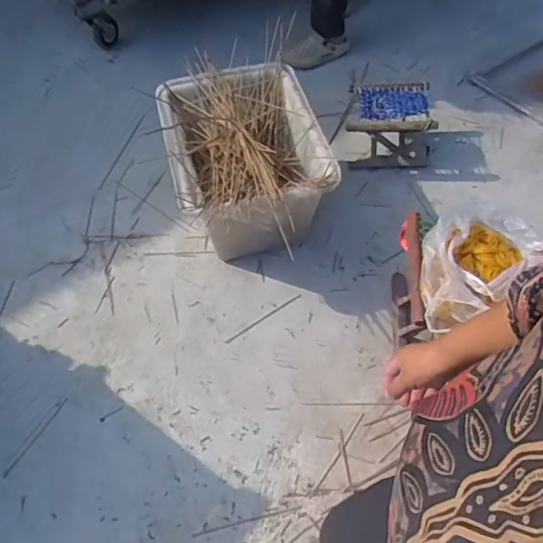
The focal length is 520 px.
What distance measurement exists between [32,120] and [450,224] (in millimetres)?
1642

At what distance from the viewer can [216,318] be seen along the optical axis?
1.487 meters

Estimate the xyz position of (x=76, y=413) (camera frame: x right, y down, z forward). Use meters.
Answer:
(-0.501, 0.365, 1.335)

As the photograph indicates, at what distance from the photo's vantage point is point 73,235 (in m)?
1.659

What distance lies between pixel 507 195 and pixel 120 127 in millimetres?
1378

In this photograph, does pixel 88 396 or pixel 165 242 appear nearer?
pixel 88 396

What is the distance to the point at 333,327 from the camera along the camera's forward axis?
1462mm

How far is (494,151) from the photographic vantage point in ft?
5.845

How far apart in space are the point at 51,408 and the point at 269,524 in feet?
2.058

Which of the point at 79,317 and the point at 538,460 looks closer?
the point at 538,460

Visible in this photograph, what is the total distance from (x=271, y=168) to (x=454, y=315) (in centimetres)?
64.3

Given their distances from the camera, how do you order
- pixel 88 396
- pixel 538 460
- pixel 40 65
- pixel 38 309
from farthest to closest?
pixel 40 65, pixel 38 309, pixel 88 396, pixel 538 460

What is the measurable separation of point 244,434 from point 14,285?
33.10 inches

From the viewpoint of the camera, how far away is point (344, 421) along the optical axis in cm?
130.9

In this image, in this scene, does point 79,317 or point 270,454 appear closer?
point 270,454

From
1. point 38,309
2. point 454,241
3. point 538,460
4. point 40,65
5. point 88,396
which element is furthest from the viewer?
point 40,65

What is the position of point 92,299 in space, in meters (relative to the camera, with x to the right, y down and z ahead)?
(-0.526, 0.083, 1.524)

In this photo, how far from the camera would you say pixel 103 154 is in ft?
6.057

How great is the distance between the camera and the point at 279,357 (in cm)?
141.8

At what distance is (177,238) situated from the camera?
1.645m

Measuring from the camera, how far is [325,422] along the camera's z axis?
131.1 centimetres

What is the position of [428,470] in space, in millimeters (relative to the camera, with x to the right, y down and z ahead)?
(85, 108, 281)

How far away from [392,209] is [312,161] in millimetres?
370
